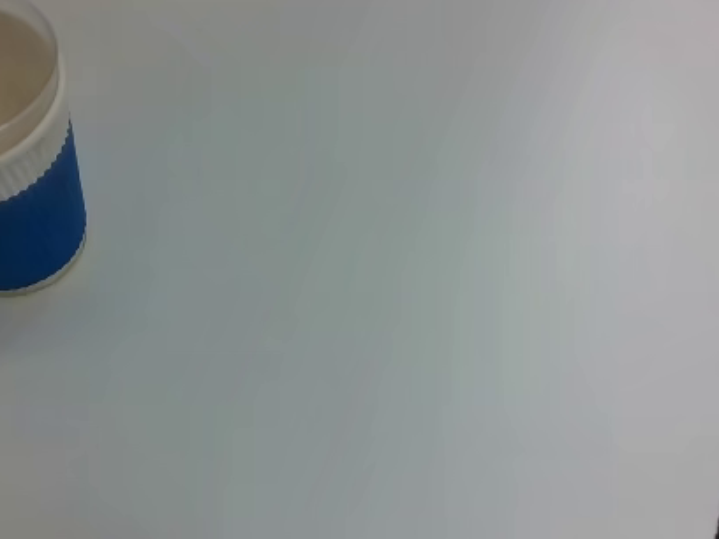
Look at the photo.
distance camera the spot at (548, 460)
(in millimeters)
380
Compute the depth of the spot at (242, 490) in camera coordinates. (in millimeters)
368
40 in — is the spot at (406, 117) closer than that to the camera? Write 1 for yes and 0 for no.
1
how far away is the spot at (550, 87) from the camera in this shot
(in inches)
19.4
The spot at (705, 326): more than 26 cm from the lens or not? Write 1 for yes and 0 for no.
1
